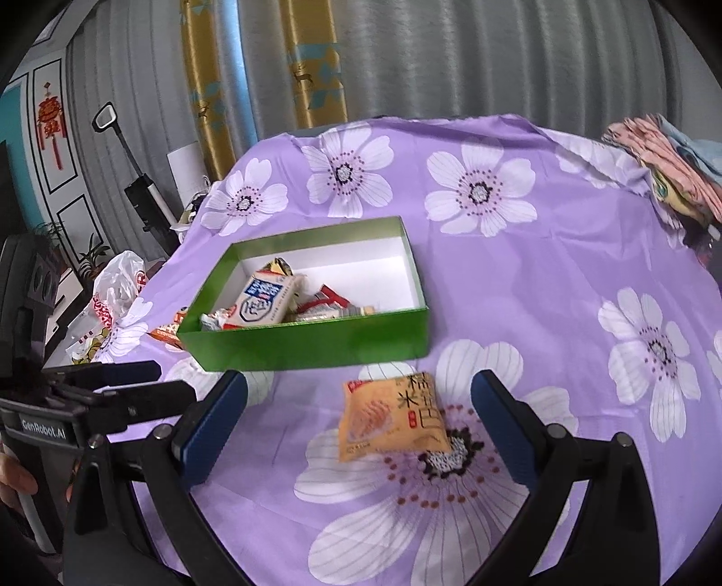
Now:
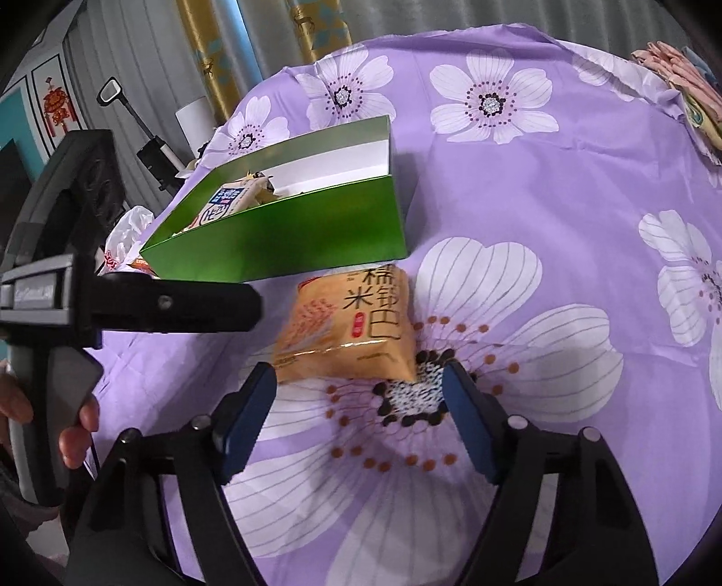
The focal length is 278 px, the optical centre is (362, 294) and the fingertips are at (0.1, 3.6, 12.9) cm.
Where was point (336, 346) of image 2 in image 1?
[400, 435]
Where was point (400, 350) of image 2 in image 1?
[442, 434]
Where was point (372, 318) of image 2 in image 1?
[421, 414]
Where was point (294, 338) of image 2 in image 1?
[365, 430]
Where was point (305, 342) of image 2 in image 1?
[376, 433]
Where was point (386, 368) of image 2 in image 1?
[433, 445]
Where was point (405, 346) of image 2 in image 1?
[443, 431]
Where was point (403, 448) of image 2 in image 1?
[444, 492]
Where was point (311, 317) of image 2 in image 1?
[375, 414]
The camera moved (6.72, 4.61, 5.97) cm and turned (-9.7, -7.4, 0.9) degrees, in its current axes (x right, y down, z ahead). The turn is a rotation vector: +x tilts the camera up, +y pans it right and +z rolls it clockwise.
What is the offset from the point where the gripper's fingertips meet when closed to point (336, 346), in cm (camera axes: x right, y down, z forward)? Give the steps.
Same point in image 1: (400, 435)
Lens distortion: large, but it has little effect on this depth
With the camera's turn undone = (400, 435) rotated by (9.7, 7.4, -0.9) degrees = (435, 382)
Parallax in x = 435 - 336 = 99 px
Pixels from centre = 435 - 362 = 73 px
Depth = (focal length * move right - pixels from centre * move ahead) / parallax = (278 * 6.72 - 73 * 5.97) / 99 = (1868.16 - 435.81) / 99 = 1432.35 / 99 = 14.5 cm
Right of the camera = (x - centre x) * depth / focal length = (336 - 362) * 14.5 / 278 = -1.4 cm
Down from the camera = (y - centre y) * depth / focal length = (346 - 294) * 14.5 / 278 = 2.7 cm
Offset = (right, down, depth) - fingertips = (-1.4, 2.7, 14.5) - (0.1, 3.6, 12.9) = (-1.5, -0.9, 1.6) cm
Is that point where the fingertips would close? no
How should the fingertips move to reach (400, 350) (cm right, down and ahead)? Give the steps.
Same point in image 1: (442, 434)
Lens distortion: too large to triangulate
Estimated depth ~ 13.0 cm
Right of the camera = (x - centre x) * depth / focal length = (400 - 362) * 13.0 / 278 = 1.8 cm
Down from the camera = (y - centre y) * depth / focal length = (350 - 294) * 13.0 / 278 = 2.6 cm
Offset = (right, down, depth) - fingertips = (1.8, 2.6, 13.0) - (0.1, 3.6, 12.9) = (1.7, -1.0, 0.1) cm
Is that point where the fingertips would close? yes
